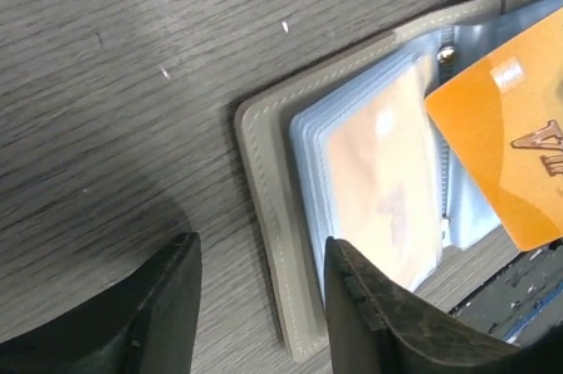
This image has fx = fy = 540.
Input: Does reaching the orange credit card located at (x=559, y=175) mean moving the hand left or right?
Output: Right
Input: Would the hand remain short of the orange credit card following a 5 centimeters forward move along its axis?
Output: No
